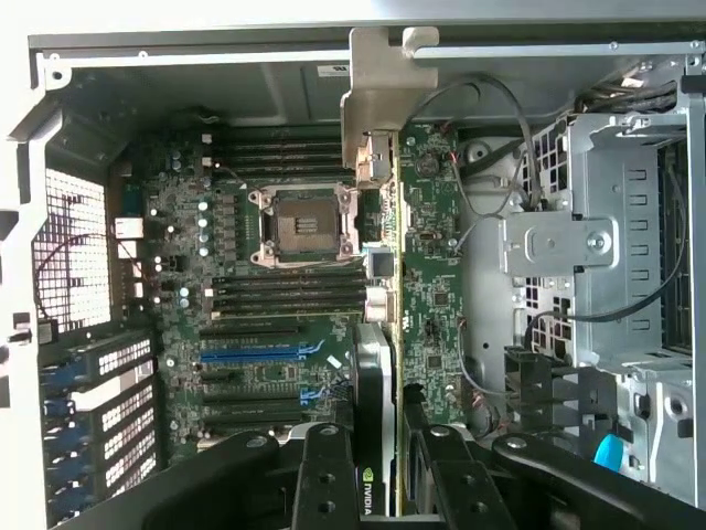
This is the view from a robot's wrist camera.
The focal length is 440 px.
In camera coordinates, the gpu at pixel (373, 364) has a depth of 13 centimetres.
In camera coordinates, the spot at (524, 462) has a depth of 9 centimetres.
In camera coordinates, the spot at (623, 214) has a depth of 33 centimetres.
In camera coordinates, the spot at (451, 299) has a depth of 41 centimetres.
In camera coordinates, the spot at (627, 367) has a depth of 29 centimetres.
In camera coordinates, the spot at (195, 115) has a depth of 37 centimetres.
